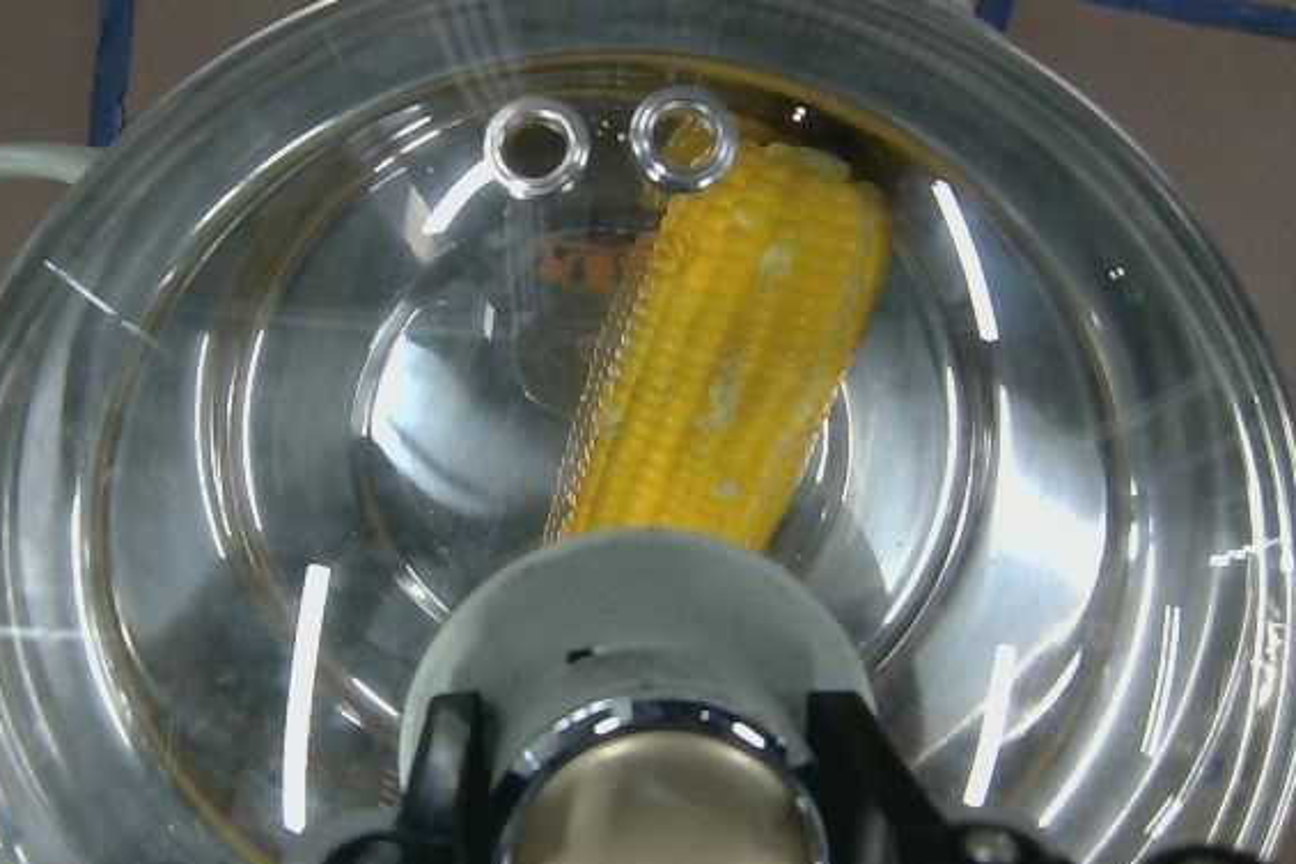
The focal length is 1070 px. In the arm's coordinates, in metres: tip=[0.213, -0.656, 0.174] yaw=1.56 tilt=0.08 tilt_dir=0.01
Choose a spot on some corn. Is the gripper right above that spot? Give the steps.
Corn: pixel (723, 356)
Where the gripper would land: (645, 750)
Gap right in the picture ~ 0.022 m
Gap up in the picture ~ 0.047 m
Picture right, in the arm's axes = (cos(yaw), sin(yaw)) = (cos(1.56), sin(1.56)) = (0.011, 1.000)
Picture up, in the arm's axes = (-sin(yaw), cos(yaw)) = (-1.000, 0.011)
Move = gap right * picture right + gap up * picture up = 0.022 * (0.011, 1.000) + 0.047 * (-1.000, 0.011) = (-0.047, 0.023) m
New position = tip + move = (0.213, -0.656) + (-0.047, 0.023) = (0.166, -0.633) m
Distance to move = sqrt((-0.047)**2 + 0.023**2) = 0.052 m
Lined up (within 0.02 m)? 0.052 >= 0.02, so no
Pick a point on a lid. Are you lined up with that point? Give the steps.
Lid: pixel (274, 379)
Where the gripper would land: (645, 750)
Gap right in the picture ~ -0.078 m
Gap up in the picture ~ 0.039 m
Picture right, in the arm's axes = (cos(yaw), sin(yaw)) = (cos(1.56), sin(1.56)) = (0.011, 1.000)
Picture up, in the arm's axes = (-sin(yaw), cos(yaw)) = (-1.000, 0.011)
Move = gap right * picture right + gap up * picture up = -0.078 * (0.011, 1.000) + 0.039 * (-1.000, 0.011) = (-0.040, -0.078) m
New position = tip + move = (0.213, -0.656) + (-0.040, -0.078) = (0.173, -0.734) m
Distance to move = sqrt((-0.040)**2 + (-0.078)**2) = 0.088 m
Lined up (within 0.02 m)? 0.088 >= 0.02, so no
